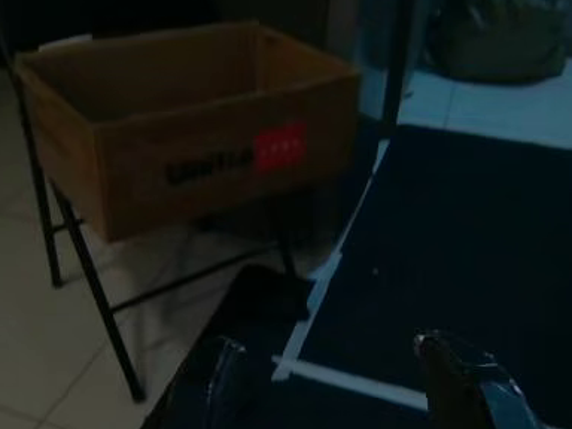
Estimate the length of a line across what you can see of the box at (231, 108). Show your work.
True size ≈ 49.7 cm
Edges: (39, 154), (358, 79)
Apparent size = sqrt((358 - 39)^2 + (154 - 79)^2) = 328 px
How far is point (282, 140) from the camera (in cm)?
90.7
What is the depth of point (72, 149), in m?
0.812
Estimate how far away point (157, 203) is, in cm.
84.0
